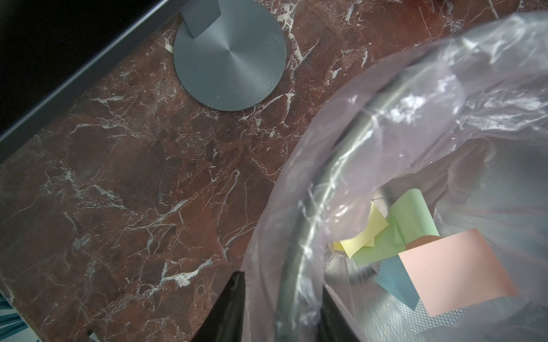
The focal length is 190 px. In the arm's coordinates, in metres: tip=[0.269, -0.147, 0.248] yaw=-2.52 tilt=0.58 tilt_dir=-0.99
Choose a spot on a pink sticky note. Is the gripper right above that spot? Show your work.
Pink sticky note: pixel (457, 273)
Spot straight below the gripper: (273, 278)
Offset right in the picture ≈ 0.170 m
Offset up in the picture ≈ -0.030 m (measured parallel to the ground, though from here the point appears above the landing spot)
Picture right, in the arm's axes = (cos(yaw), sin(yaw)) = (cos(-2.52), sin(-2.52)) = (-0.813, -0.582)
Picture up, in the arm's axes = (-sin(yaw), cos(yaw)) = (0.582, -0.813)
Move = offset right * picture right + offset up * picture up = 0.170 * (-0.813, -0.582) + (-0.030) * (0.582, -0.813) = (-0.156, -0.075) m
Target = tip + move = (0.269, -0.147) + (-0.156, -0.075) = (0.113, -0.222) m
Length of the move = sqrt((-0.156)^2 + (-0.075)^2) = 0.173 m
Lined up (within 0.02 m)? 0.173 >= 0.02, so no
